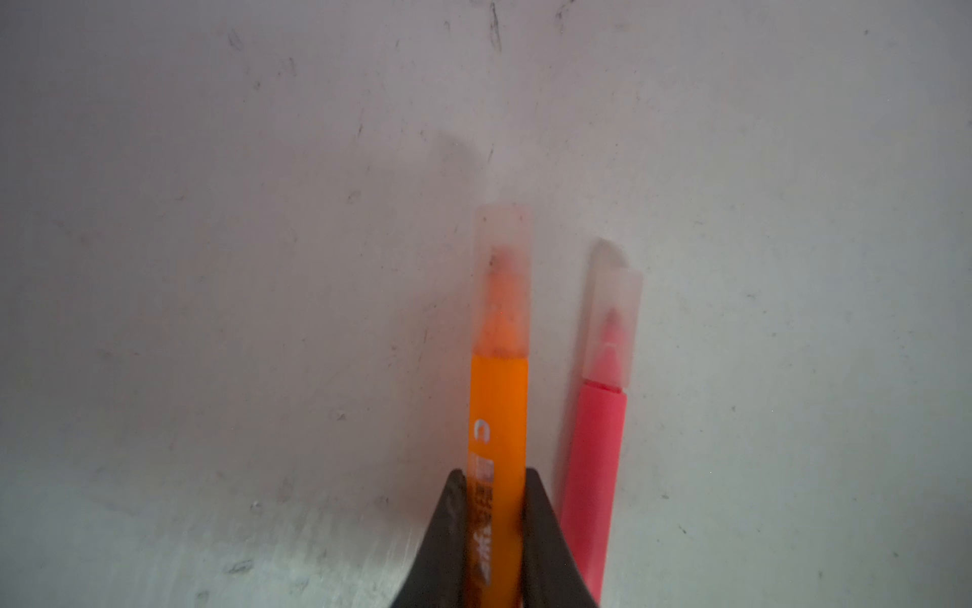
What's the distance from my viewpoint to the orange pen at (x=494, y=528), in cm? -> 8.0 centimeters.
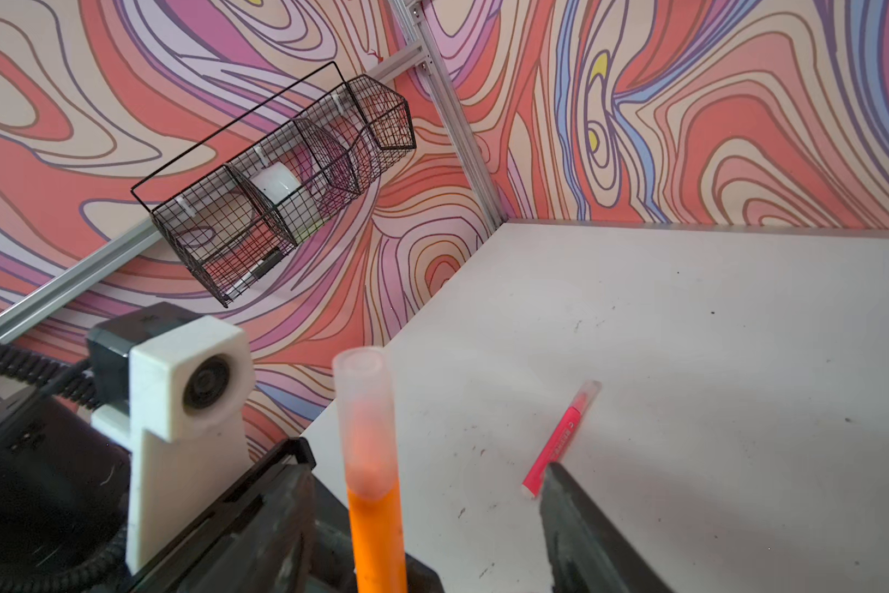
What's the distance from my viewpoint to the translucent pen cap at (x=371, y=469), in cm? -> 10.6 centimeters.
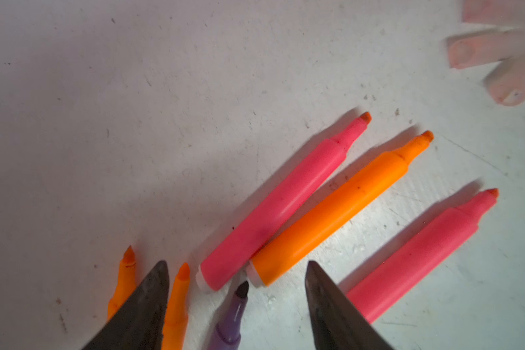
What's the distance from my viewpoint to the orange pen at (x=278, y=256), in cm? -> 11.3 centimeters.
